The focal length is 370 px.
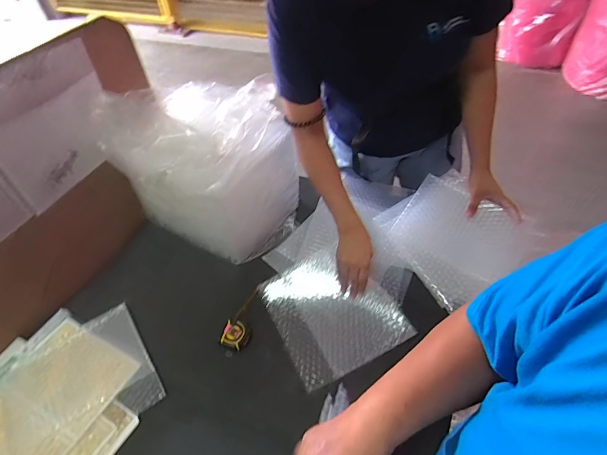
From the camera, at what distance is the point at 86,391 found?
2.211 feet

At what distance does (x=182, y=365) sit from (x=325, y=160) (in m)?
0.486

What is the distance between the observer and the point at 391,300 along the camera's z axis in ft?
2.439

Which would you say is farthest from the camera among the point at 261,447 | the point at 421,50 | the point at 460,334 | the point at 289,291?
the point at 289,291

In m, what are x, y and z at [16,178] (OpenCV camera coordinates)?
(-0.506, -0.087, 0.659)

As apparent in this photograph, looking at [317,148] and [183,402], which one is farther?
[317,148]

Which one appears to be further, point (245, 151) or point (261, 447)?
point (245, 151)

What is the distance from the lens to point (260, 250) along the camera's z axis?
87.5cm

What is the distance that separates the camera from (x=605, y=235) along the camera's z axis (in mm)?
248

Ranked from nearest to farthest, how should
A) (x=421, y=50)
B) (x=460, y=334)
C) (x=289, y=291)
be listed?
(x=460, y=334) → (x=421, y=50) → (x=289, y=291)

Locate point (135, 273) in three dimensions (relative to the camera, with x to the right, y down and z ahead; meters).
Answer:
(-0.360, 0.098, 0.801)

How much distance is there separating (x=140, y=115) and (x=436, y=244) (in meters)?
0.660

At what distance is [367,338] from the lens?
2.367ft

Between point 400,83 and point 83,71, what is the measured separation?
62.1cm

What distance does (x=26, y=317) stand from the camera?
768mm

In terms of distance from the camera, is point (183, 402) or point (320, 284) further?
point (320, 284)

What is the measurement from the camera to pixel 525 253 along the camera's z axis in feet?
2.525

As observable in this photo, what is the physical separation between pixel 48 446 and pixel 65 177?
1.573 ft

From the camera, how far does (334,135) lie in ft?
3.078

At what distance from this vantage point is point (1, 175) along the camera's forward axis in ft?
2.092

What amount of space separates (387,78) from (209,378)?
2.254 feet

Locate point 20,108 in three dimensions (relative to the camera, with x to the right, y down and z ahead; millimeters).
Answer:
(-488, -205, 646)

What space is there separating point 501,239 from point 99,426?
84.5 centimetres
